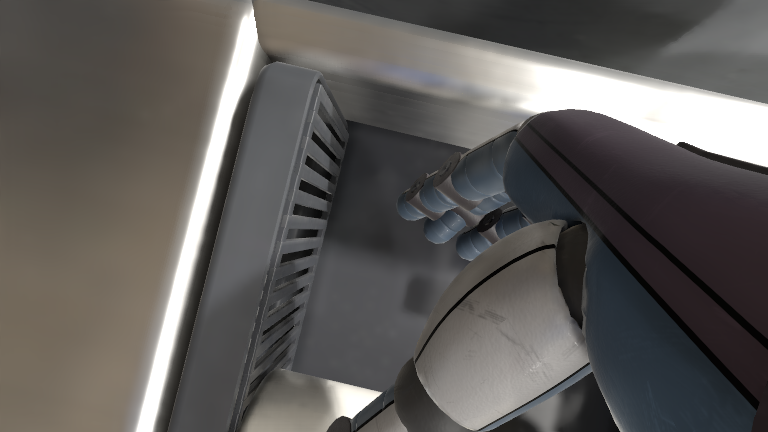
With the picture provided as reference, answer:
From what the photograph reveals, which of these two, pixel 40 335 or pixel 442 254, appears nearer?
pixel 40 335

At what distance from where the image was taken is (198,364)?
19.6 cm

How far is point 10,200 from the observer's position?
0.21 m

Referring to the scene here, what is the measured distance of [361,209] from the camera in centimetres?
31.5

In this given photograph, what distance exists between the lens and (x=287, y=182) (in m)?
0.20

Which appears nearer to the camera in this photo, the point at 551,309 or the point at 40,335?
the point at 551,309

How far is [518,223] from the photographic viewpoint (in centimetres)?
16.7

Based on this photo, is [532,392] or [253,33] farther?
[253,33]

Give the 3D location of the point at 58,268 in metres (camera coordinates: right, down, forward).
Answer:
(-0.138, 0.022, 0.211)

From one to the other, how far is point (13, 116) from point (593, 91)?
0.25 metres

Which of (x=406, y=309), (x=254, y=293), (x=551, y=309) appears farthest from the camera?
(x=406, y=309)

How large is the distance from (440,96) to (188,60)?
0.11 meters

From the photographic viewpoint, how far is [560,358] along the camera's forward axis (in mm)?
74

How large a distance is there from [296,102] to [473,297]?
0.14 metres

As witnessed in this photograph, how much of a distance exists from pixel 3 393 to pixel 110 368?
47mm

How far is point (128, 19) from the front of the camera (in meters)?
0.21

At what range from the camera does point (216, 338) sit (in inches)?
7.70

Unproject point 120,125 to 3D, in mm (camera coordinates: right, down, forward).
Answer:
(-112, -38, 212)

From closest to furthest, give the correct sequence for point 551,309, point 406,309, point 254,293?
point 551,309, point 254,293, point 406,309

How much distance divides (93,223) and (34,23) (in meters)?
0.09

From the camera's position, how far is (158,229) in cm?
21.0

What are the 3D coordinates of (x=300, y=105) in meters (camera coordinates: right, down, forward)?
(-0.033, -0.044, 0.197)

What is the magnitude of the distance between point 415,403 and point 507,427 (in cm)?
24.8
